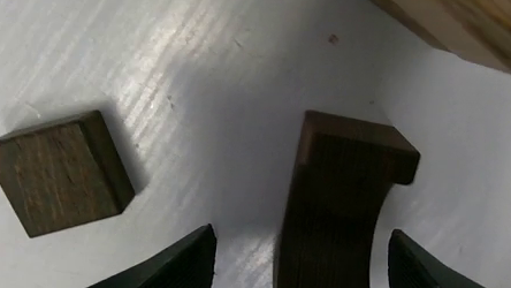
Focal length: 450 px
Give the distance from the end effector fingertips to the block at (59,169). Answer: 0.074 metres.
